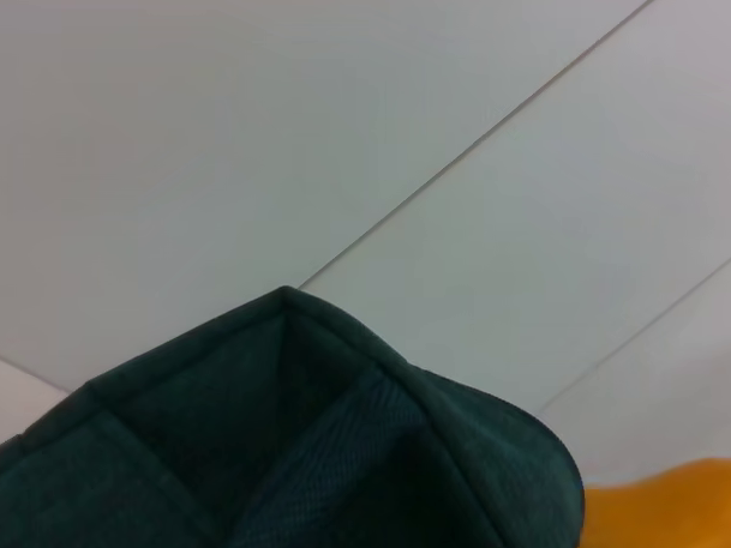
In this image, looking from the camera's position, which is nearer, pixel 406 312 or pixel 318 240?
pixel 318 240

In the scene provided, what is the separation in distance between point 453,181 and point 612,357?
36.9 centimetres

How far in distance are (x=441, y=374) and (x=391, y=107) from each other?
0.934ft

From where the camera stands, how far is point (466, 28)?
43.8 cm

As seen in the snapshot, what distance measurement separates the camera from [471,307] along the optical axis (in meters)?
0.61

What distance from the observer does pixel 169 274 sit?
45.2cm

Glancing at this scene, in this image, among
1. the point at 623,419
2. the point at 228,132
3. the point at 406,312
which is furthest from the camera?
the point at 623,419

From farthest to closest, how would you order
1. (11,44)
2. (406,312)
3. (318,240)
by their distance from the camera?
1. (406,312)
2. (318,240)
3. (11,44)

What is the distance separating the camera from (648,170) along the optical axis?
60.1cm

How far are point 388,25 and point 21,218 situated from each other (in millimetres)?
225

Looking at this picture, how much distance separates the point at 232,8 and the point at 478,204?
0.24m

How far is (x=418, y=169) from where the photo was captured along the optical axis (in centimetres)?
48.9

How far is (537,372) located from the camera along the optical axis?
2.382 feet

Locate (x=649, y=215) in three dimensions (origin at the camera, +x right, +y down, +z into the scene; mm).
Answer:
(247, -51, 643)

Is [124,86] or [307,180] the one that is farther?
[307,180]

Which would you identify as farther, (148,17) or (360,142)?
(360,142)

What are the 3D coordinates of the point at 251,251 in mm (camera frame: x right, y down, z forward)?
(-73, -15, 470)

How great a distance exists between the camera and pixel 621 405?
86.3 cm

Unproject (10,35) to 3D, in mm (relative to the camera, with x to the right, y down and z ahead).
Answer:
(-161, -108, 334)

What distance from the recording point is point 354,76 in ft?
1.39

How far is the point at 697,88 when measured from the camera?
1.847 feet

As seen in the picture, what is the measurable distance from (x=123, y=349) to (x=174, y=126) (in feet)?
0.52

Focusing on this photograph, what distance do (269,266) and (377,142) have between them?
0.11m
